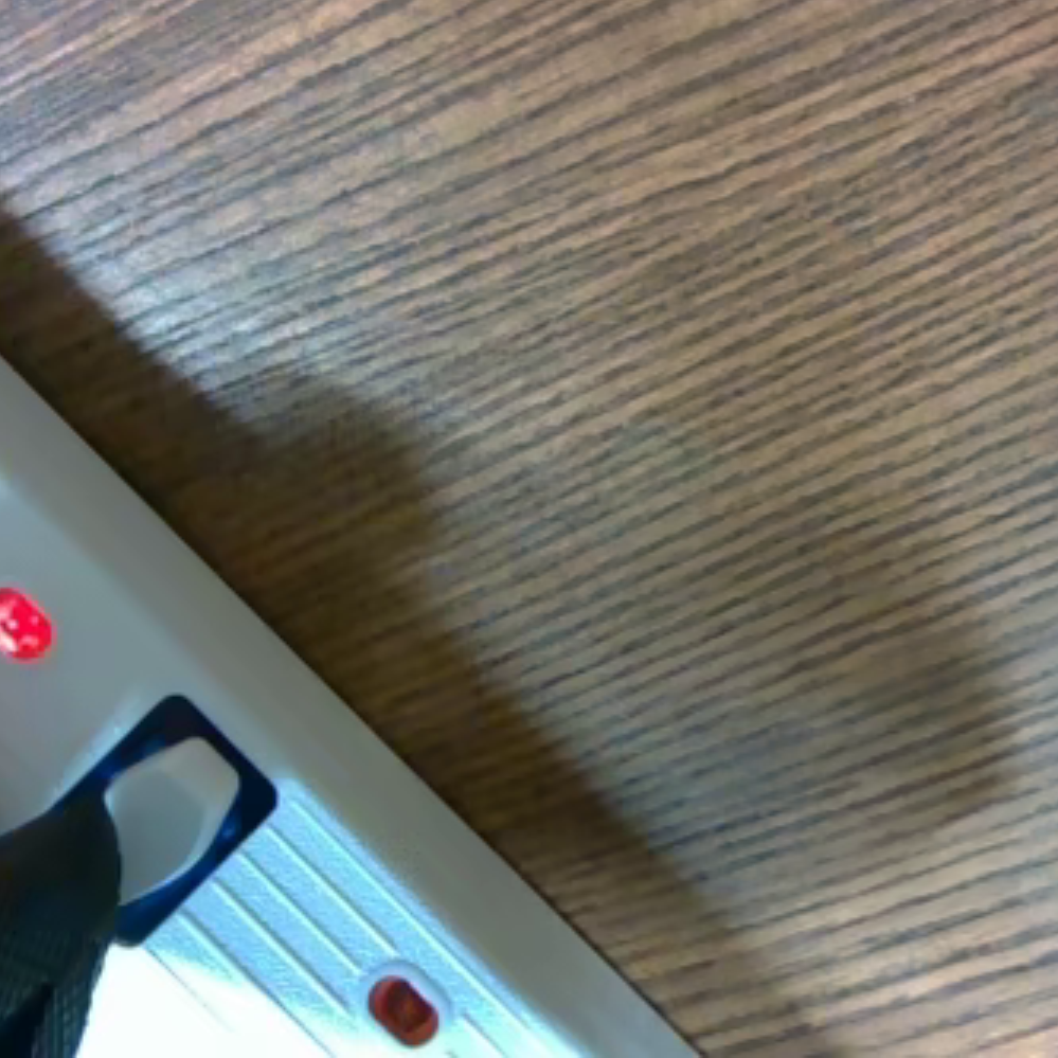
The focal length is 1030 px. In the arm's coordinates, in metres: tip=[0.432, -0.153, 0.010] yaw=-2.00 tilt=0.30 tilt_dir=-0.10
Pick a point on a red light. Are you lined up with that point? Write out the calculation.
Red light: at (11, 617)
Spot straight below the gripper: (631, 764)
Offset right in the picture ≈ -0.059 m
Offset up in the picture ≈ 0.021 m
Picture right, in the arm's axes = (cos(yaw), sin(yaw)) = (cos(-2.00), sin(-2.00)) = (-0.416, -0.909)
Picture up, in the arm's axes = (-sin(yaw), cos(yaw)) = (0.909, -0.416)
Move = offset right × picture right + offset up × picture up = -0.059 × (-0.416, -0.909) + 0.021 × (0.909, -0.416) = (0.044, 0.045) m
Goal = tip + move = (0.432, -0.153) + (0.044, 0.045) = (0.476, -0.108) m
Distance to move = √(0.044² + 0.045²) = 0.063 m
Lined up (within 0.02 m)? 0.063 ≥ 0.02, so no
